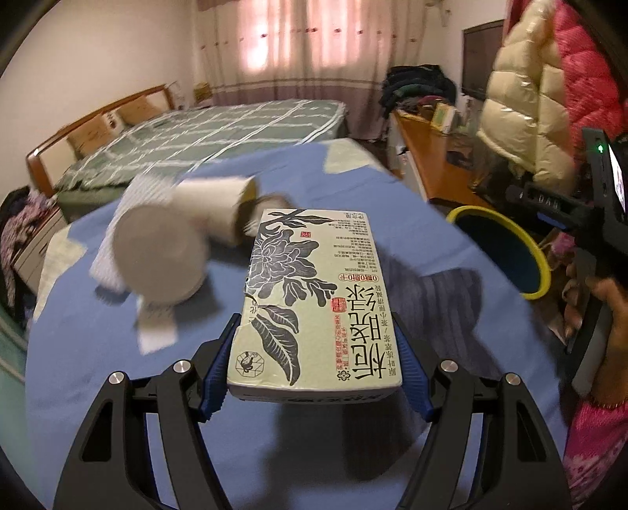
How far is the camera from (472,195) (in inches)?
26.48

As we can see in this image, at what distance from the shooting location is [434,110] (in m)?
1.38

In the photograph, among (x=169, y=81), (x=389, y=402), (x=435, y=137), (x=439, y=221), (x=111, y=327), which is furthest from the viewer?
(x=169, y=81)

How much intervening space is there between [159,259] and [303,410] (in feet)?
0.53

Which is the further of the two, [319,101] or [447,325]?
[319,101]

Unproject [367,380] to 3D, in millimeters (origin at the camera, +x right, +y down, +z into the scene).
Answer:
(21, 47, 83)

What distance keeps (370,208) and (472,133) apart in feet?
5.31

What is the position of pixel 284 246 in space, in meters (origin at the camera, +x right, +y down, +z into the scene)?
(-0.015, -0.007, 0.131)

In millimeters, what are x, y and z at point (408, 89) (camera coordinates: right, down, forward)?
(884, -1557, 1690)

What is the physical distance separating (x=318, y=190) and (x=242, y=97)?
3.15 meters

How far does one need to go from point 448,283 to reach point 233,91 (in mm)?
3403

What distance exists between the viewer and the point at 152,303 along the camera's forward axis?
0.634 feet

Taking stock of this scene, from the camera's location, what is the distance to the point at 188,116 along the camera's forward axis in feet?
6.17

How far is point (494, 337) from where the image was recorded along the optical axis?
0.16 metres

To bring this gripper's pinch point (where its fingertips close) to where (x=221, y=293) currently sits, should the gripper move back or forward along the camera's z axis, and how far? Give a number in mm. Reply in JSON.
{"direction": "forward", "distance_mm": 74}

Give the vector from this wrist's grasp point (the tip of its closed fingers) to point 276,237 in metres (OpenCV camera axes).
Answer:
(-0.020, -0.047, 0.005)

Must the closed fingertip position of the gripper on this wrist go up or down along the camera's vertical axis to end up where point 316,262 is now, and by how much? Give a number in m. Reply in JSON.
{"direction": "up", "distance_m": 0.033}

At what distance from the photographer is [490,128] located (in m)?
0.41

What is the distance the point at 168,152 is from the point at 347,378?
1.42 m

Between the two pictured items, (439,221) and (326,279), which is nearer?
(326,279)

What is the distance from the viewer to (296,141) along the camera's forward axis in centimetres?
98.3

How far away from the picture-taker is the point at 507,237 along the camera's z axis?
37.9 centimetres

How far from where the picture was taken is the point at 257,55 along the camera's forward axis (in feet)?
7.01

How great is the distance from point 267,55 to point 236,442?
10.941ft

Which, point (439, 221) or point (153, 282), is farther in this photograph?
point (439, 221)

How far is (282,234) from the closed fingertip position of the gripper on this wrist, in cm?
5.2

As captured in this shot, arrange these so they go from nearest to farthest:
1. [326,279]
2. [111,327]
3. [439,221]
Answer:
[326,279], [111,327], [439,221]
